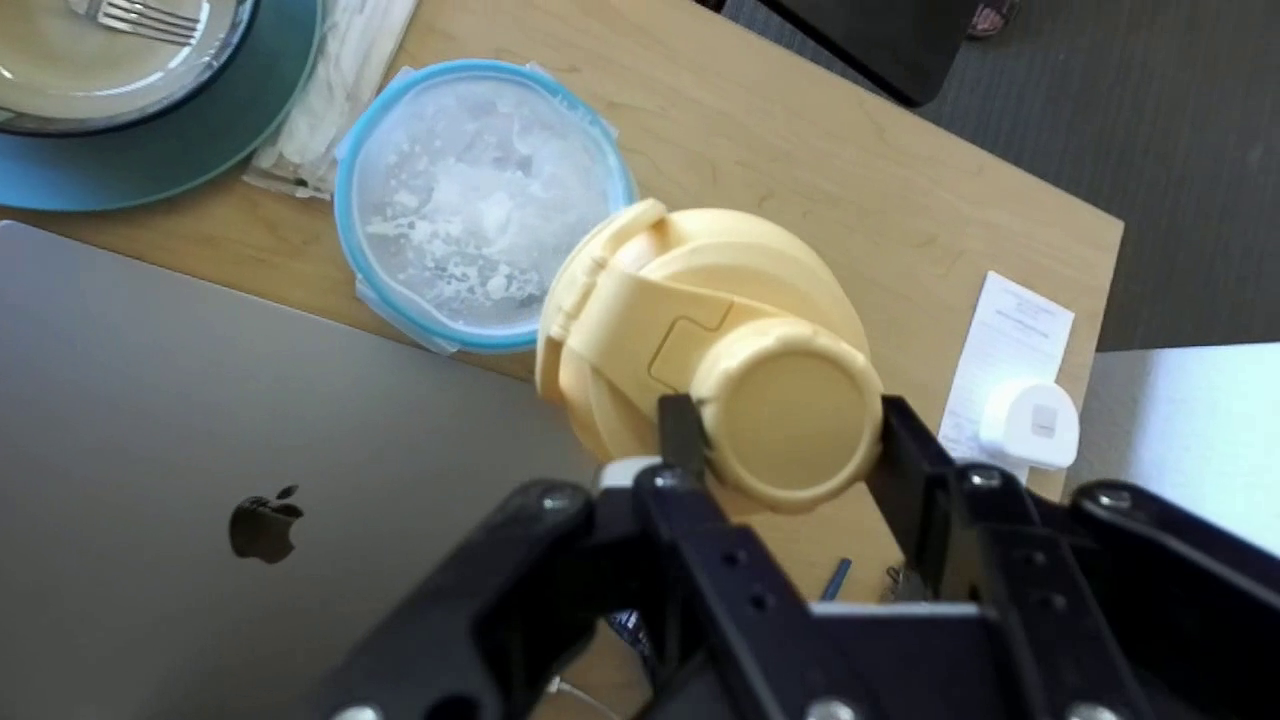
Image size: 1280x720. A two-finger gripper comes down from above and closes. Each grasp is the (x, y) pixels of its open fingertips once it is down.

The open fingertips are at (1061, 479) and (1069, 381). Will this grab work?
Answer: No

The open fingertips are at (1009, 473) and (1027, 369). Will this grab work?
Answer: Yes

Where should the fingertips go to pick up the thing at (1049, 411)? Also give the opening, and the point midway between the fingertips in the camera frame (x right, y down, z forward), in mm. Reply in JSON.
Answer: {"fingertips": [[1025, 367], [1026, 478]], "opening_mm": 90, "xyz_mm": [310, 50, 600]}

